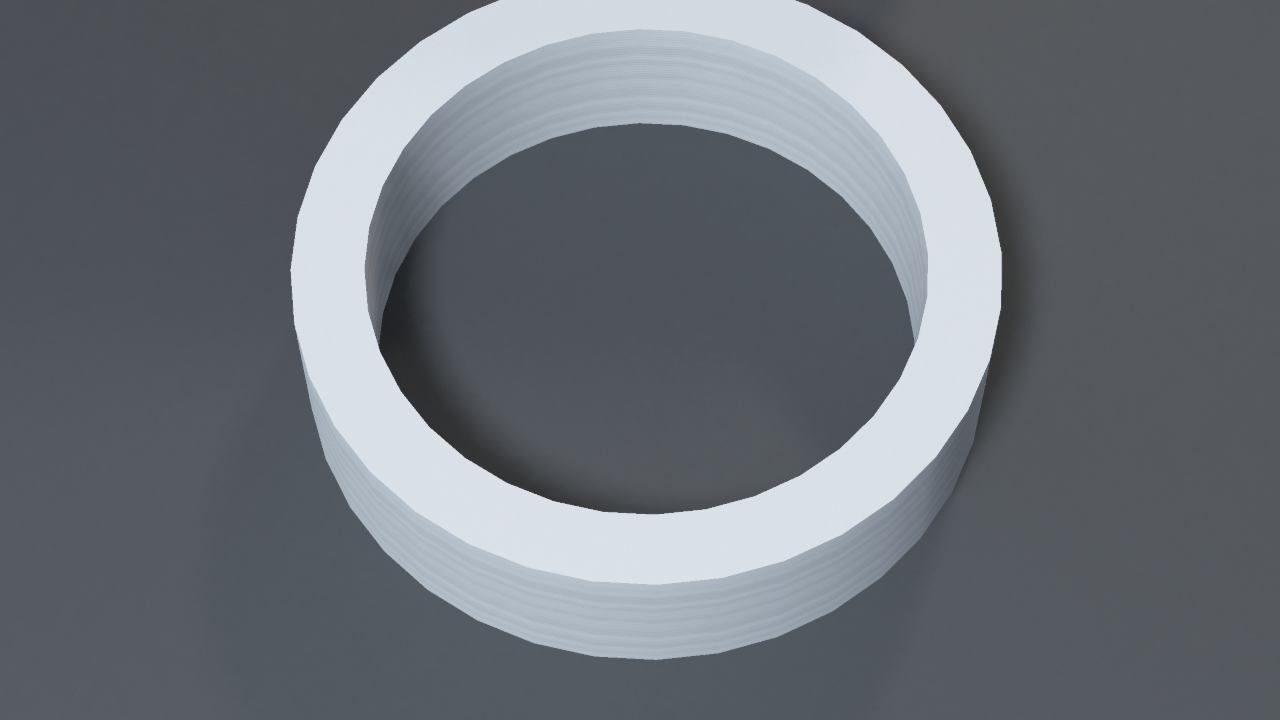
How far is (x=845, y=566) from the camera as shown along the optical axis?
15.91 inches

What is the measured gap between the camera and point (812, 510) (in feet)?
1.297

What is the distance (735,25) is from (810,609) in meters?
0.084

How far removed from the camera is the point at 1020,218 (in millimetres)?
445

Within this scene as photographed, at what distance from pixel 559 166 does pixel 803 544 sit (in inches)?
3.28

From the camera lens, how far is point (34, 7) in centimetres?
46.3

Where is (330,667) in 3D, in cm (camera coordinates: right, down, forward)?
(-4.1, 4.1, 41.1)

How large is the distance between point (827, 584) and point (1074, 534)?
1.50 inches

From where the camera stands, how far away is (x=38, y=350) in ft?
1.426

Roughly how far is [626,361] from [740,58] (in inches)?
1.80

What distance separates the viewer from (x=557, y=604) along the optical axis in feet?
1.311

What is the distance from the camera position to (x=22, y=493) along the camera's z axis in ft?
1.390

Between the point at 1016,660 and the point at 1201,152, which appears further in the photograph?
the point at 1201,152

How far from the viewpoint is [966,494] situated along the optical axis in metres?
0.423

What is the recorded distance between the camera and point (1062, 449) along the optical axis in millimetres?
427

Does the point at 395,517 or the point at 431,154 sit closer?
the point at 395,517

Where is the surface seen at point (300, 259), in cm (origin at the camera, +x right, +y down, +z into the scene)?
(-4.6, -1.4, 41.4)

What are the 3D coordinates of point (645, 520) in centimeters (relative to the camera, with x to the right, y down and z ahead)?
(0.1, 2.1, 39.5)

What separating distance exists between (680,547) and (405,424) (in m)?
0.040

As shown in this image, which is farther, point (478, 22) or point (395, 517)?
point (478, 22)

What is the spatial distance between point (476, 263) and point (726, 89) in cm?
4.4
